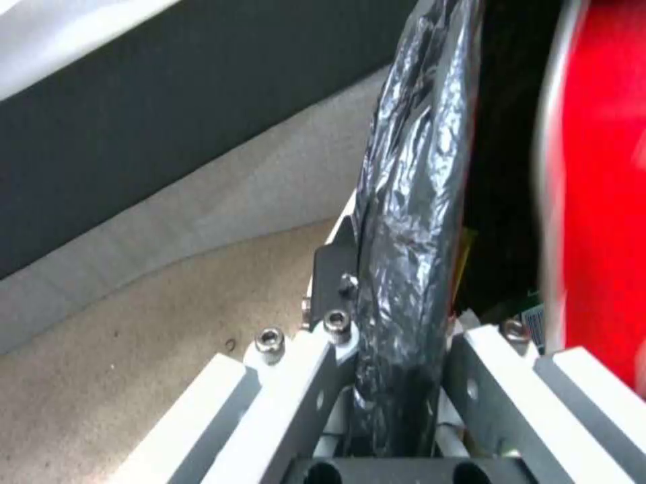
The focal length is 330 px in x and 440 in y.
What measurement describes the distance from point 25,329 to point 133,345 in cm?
19.0

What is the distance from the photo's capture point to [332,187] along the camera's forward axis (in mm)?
448

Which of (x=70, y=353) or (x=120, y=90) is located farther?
(x=70, y=353)

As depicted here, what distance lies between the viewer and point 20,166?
269 mm

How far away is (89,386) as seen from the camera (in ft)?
1.488

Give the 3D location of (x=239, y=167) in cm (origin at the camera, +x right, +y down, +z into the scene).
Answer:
(-10.3, -7.2, 41.5)

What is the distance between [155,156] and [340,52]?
197mm

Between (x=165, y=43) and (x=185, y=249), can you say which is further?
(x=185, y=249)

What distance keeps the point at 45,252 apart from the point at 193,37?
0.226 meters

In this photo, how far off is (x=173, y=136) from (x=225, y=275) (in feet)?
0.704

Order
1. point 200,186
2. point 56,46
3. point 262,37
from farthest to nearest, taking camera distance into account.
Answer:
point 200,186, point 262,37, point 56,46

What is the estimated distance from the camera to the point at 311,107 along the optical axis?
14.34 inches

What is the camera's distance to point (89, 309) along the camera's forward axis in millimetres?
518

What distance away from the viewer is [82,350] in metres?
0.485

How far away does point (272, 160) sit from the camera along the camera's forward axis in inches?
16.26

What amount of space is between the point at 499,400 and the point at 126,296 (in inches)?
22.07

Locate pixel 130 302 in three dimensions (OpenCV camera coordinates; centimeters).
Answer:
(-29.7, 7.0, 50.7)

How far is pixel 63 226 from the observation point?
0.317 meters

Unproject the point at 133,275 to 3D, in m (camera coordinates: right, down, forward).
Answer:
(-0.297, 0.038, 0.515)

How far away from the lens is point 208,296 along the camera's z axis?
481mm

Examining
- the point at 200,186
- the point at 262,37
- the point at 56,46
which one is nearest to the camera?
the point at 56,46

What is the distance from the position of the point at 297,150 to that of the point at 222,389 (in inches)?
13.40

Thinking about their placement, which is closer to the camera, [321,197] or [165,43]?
[165,43]
